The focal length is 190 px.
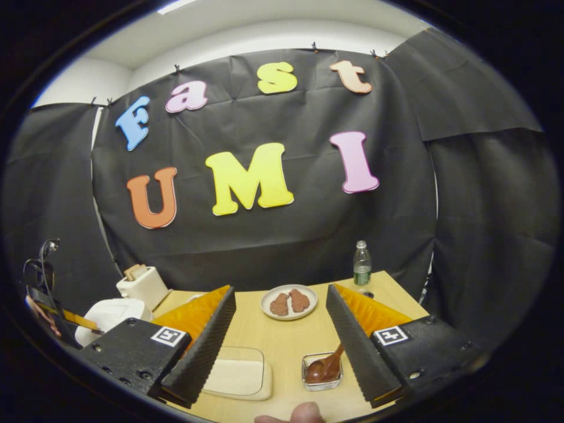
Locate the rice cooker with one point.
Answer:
(108, 312)

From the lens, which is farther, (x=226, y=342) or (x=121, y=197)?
(x=121, y=197)

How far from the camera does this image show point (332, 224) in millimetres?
798

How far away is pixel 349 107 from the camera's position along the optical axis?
775 mm

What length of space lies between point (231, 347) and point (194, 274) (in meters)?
0.501

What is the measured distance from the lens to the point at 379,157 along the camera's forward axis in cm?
77.7

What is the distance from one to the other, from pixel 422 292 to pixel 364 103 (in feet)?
4.175

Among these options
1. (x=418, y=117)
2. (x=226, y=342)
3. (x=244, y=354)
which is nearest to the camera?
(x=244, y=354)

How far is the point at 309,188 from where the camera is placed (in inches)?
31.42

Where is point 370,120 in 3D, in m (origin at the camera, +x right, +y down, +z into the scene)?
(0.437, -0.514, 0.759)

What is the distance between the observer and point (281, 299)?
2.038ft

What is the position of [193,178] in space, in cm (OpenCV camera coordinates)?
(-40.3, -17.4, 78.8)

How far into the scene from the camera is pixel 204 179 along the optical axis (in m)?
0.794

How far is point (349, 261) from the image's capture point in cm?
81.6

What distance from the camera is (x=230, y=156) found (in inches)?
31.46

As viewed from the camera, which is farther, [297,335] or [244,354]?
[297,335]

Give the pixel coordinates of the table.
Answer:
(284, 346)

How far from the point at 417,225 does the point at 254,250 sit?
82.0 centimetres

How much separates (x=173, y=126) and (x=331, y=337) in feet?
3.842
